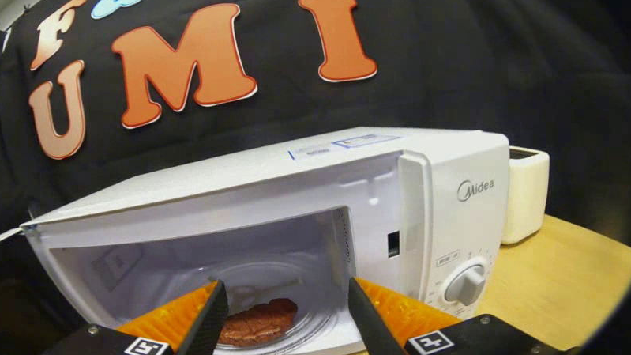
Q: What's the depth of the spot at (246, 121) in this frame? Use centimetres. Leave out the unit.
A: 54.3
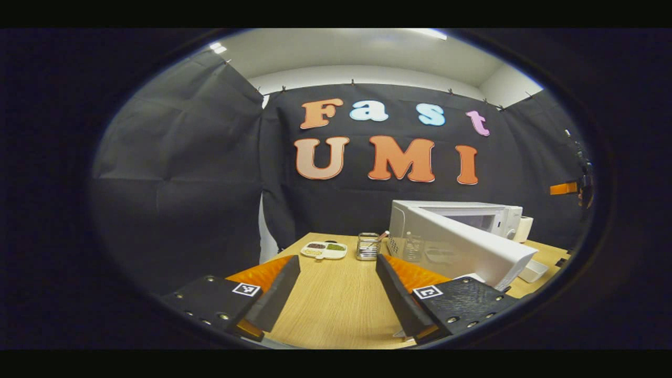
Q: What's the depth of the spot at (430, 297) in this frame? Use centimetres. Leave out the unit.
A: 6.2
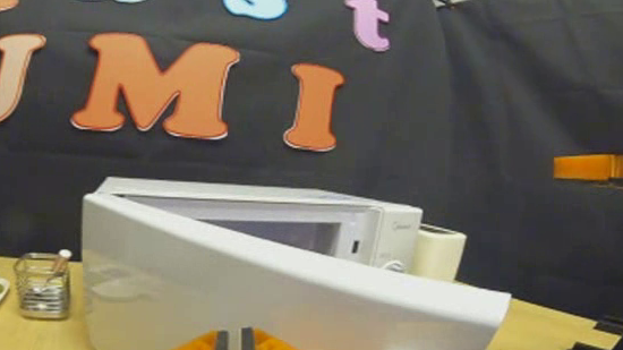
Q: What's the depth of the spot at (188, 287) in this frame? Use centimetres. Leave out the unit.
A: 20.5
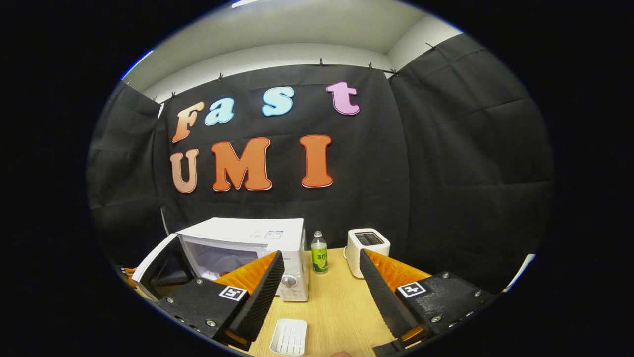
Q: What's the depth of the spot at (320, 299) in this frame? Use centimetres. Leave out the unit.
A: 35.2
